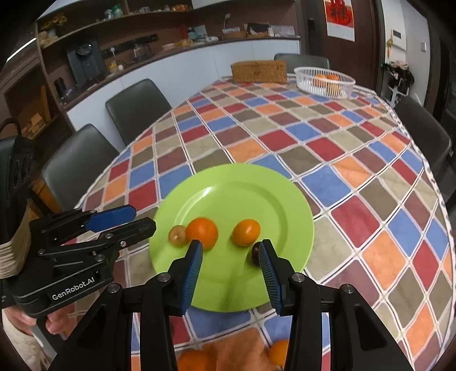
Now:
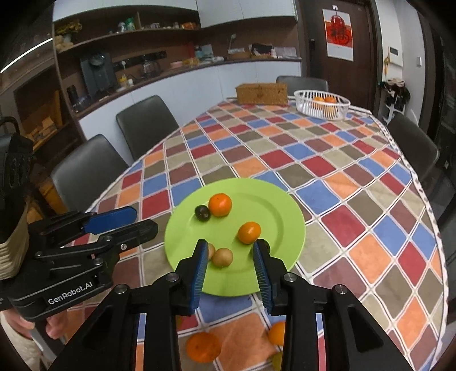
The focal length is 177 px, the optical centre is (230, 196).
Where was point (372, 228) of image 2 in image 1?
[387, 224]
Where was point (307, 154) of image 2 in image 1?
[312, 135]
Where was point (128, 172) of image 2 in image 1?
[115, 162]
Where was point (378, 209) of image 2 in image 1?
[392, 201]
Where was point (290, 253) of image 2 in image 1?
[296, 256]
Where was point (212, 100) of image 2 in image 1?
[207, 80]
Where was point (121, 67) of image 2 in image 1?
[110, 54]
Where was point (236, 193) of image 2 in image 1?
[232, 181]
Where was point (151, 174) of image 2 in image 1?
[139, 163]
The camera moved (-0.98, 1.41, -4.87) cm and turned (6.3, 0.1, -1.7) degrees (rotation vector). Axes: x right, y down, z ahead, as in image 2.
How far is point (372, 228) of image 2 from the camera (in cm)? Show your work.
Same point in image 1: (387, 224)
Lens distortion: too large to triangulate
Depth ~ 23.1 cm
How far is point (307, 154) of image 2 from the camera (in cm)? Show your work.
Same point in image 1: (312, 135)
Lens distortion: too large to triangulate
Depth ~ 41.1 cm
